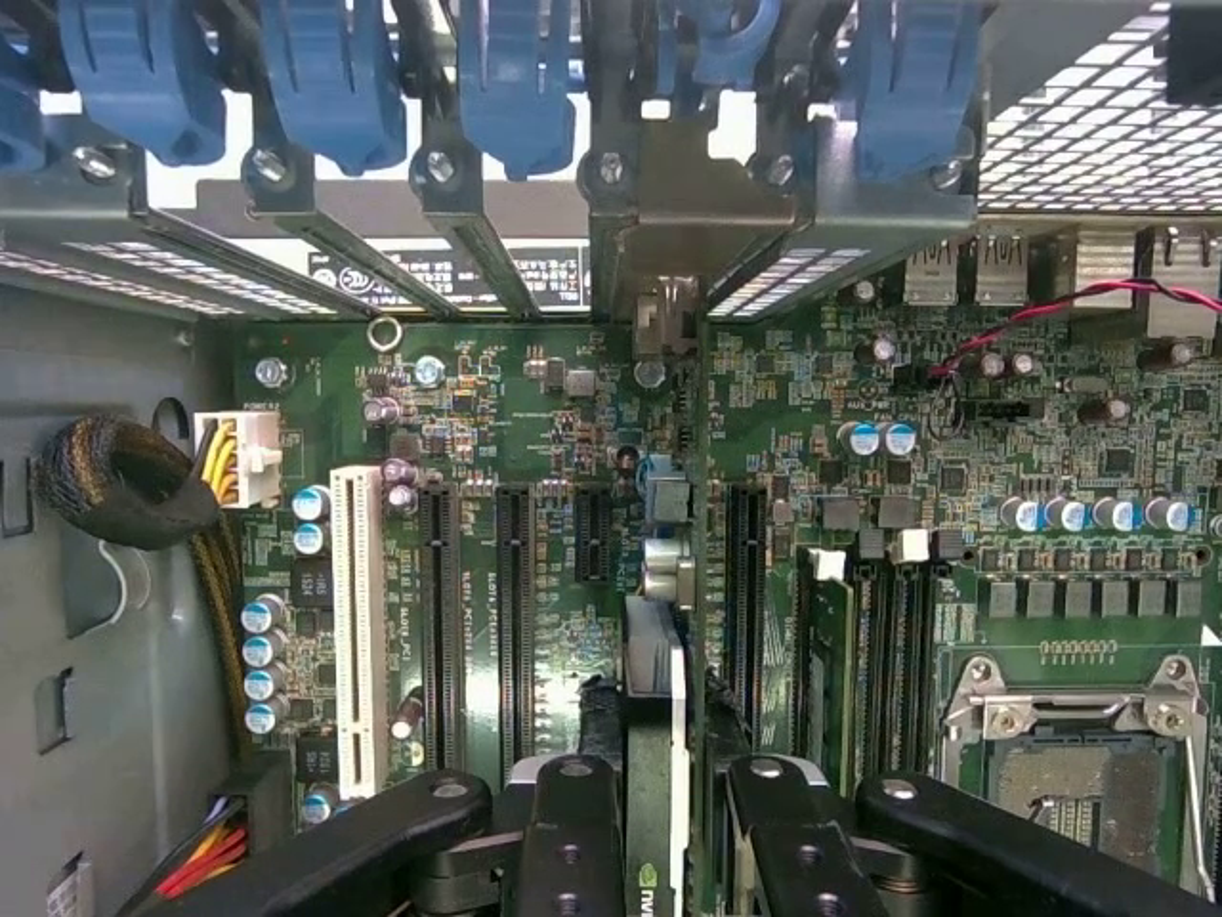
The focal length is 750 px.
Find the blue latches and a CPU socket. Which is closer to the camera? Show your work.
Blue latches: at (514, 75), depth ≈ 7.6 cm
CPU socket: at (1079, 763), depth ≈ 20.9 cm
Comparison: 7.6 < 20.9
Answer: blue latches
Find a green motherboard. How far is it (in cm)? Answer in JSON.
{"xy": [535, 381], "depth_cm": 20.0}
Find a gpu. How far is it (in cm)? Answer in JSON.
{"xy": [650, 705], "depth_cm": 13.0}
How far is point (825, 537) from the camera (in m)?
0.204
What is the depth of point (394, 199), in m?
0.095
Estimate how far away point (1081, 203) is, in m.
0.158
